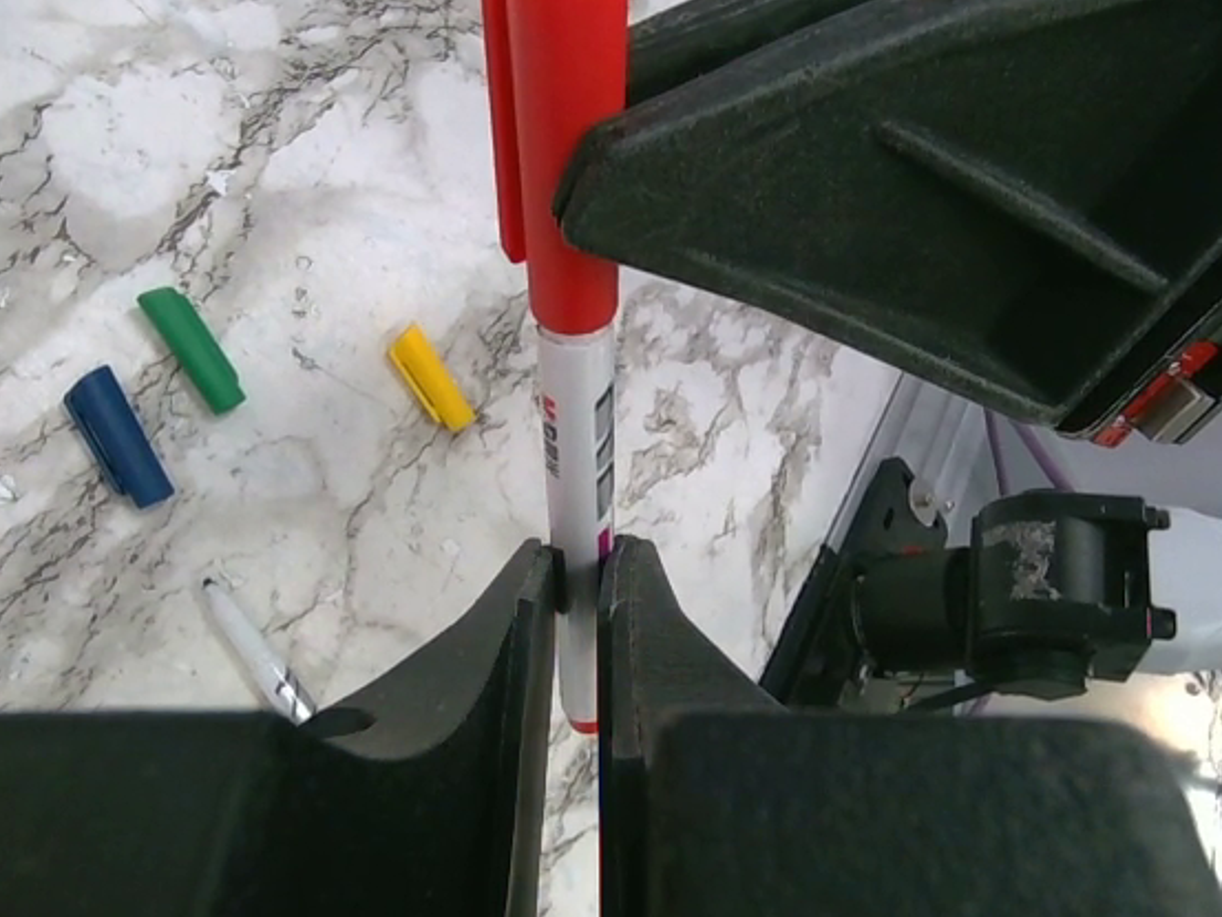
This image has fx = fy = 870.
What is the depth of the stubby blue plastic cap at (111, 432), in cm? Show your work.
True span: about 4.0 cm
Edge pixels: (83, 378), (151, 505)
Span in pixels = sqrt((151 - 83)^2 + (505 - 378)^2) = 144 px
Depth = focal length * true span / span in pixels = 870 * 4.0 / 144 = 24.2 cm
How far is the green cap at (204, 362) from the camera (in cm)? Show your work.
True span: about 4.1 cm
Edge pixels: (155, 290), (234, 405)
Span in pixels = sqrt((234 - 155)^2 + (405 - 290)^2) = 140 px
Depth = focal length * true span / span in pixels = 870 * 4.1 / 140 = 25.5 cm
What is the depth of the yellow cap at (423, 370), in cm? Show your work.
True span: about 4.0 cm
Edge pixels: (400, 337), (463, 428)
Span in pixels = sqrt((463 - 400)^2 + (428 - 337)^2) = 111 px
Depth = focal length * true span / span in pixels = 870 * 4.0 / 111 = 31.4 cm
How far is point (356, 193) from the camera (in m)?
0.32
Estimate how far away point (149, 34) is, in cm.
28.4
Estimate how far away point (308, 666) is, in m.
0.28
